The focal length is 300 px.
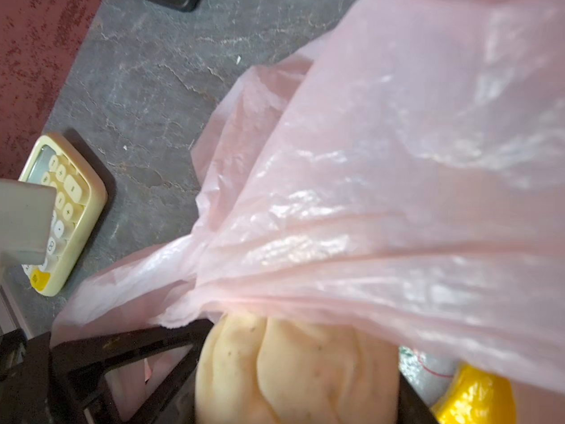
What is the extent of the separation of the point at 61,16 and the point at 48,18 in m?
0.015

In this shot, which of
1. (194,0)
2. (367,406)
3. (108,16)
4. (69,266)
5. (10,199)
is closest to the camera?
(367,406)

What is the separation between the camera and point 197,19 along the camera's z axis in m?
0.281

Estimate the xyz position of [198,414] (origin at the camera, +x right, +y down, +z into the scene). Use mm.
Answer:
(-20, 46, 73)

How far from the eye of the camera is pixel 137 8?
0.327 meters

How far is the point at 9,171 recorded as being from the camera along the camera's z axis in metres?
0.430

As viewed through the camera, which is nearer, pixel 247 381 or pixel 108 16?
pixel 247 381

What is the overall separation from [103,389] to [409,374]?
15.3 cm

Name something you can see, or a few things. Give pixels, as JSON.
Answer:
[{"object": "cream lumpy fruit", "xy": [293, 385]}]

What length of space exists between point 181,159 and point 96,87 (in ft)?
0.542

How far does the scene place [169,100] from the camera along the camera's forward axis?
0.285 m

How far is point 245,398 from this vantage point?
6.8cm

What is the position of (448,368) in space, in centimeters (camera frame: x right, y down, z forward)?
(8.6, 7.6, 15.3)

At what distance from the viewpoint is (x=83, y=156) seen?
0.338 meters

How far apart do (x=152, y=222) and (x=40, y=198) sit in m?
0.152

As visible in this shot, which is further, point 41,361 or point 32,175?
point 32,175

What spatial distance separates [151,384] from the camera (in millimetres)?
163

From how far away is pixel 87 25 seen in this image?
413mm
